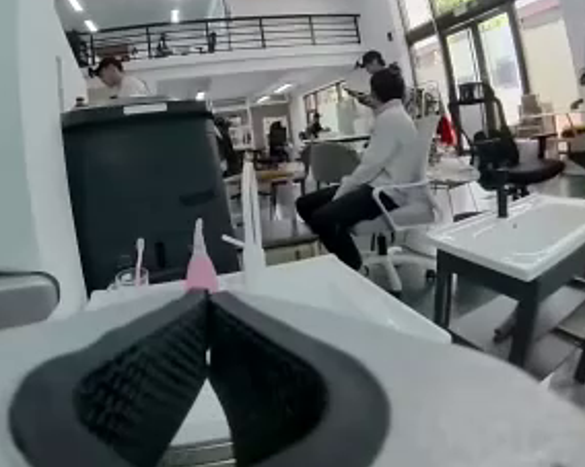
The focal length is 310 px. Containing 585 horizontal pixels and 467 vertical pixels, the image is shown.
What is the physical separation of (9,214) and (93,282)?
0.419 m

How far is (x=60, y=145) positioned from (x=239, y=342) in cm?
85.1

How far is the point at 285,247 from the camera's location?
4.554 ft

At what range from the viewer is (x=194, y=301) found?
0.102 metres

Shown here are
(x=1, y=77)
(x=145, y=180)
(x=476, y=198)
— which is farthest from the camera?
(x=476, y=198)

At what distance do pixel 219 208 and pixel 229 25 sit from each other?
6.258 m

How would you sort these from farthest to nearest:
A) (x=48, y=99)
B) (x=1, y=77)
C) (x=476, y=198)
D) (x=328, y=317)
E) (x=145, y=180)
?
(x=476, y=198) → (x=145, y=180) → (x=48, y=99) → (x=1, y=77) → (x=328, y=317)

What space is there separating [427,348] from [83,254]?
98.3cm

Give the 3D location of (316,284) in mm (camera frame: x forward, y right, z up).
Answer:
(879, 64, -137)

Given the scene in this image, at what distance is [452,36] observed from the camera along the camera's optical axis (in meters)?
5.046

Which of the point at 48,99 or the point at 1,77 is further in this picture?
the point at 48,99

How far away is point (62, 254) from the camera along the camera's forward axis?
2.152ft

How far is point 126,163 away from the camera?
2.681 ft

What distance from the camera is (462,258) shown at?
1.046m

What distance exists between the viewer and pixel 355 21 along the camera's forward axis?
20.847ft

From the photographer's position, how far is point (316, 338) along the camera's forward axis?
0.089 meters

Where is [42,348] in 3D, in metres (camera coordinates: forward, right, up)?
(0.064, -0.059, -0.034)

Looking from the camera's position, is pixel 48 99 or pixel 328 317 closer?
pixel 328 317

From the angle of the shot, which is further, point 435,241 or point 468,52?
point 468,52

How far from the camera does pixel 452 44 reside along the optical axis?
16.818 feet

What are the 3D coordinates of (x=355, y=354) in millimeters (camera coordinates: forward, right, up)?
(82, 16, -31)

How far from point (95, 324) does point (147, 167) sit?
2.921 ft

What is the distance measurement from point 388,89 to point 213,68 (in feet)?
16.928
